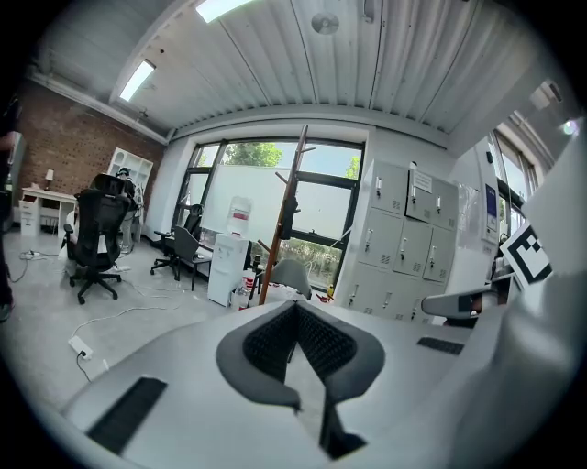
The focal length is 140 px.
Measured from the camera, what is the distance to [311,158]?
1.94 metres

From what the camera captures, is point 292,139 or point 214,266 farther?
point 292,139

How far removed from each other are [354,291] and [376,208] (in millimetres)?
686

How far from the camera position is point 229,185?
226.6 cm

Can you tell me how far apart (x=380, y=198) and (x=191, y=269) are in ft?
9.10

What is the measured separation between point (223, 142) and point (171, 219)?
201.6cm

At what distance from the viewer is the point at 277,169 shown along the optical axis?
204.9cm

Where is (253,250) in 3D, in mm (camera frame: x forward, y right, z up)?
(2094, -620, -246)

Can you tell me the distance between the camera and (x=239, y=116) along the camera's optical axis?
180.6cm

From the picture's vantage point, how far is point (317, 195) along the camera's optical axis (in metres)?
1.85

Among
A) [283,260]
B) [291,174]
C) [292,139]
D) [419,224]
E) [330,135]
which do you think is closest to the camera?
[291,174]

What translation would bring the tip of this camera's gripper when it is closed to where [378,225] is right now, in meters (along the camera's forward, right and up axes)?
(0.877, 0.654, 0.123)

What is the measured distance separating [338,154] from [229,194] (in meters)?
1.90

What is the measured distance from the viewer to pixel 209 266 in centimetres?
189.2

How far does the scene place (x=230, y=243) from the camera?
1.44 metres

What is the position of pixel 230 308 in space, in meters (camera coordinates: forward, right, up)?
(1.453, -0.747, -0.876)

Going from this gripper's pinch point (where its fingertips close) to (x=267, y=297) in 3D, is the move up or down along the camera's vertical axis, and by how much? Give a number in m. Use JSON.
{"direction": "down", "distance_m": 0.528}

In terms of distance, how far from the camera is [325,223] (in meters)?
1.82

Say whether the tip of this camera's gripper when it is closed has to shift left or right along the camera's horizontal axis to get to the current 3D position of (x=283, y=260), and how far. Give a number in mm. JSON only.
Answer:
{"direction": "left", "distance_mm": 110}

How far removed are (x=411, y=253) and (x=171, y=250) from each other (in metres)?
2.74

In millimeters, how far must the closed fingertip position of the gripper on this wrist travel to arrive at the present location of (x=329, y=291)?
1555

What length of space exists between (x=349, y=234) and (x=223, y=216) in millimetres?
2055

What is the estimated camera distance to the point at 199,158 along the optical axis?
2.58 metres

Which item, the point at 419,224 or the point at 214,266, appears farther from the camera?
the point at 214,266

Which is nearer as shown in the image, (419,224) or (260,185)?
(419,224)

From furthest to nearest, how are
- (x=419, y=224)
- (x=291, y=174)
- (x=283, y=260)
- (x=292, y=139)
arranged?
(x=292, y=139), (x=283, y=260), (x=419, y=224), (x=291, y=174)

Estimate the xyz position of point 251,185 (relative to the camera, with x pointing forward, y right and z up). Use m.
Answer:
(2.154, -0.687, 0.811)
